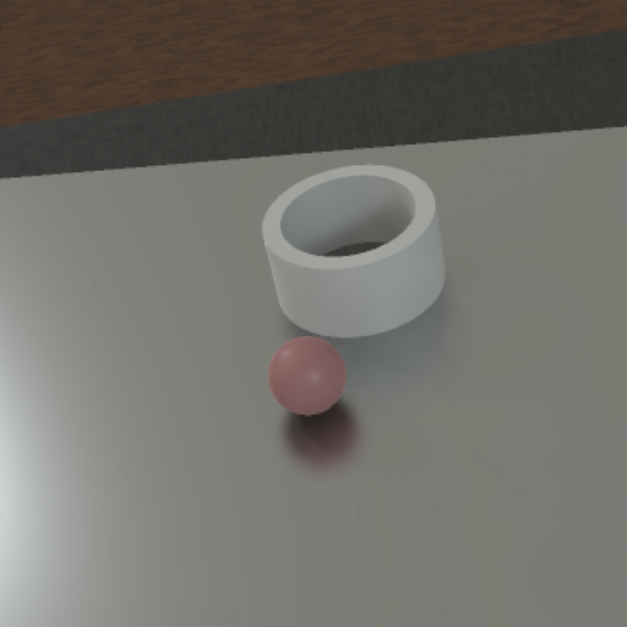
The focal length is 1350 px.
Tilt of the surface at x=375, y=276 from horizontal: 90 deg
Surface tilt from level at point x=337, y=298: 90 deg
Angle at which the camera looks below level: 38 deg
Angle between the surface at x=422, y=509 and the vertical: 90 deg
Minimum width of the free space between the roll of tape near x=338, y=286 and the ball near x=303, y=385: 0.033 m
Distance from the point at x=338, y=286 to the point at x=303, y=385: 0.071 m
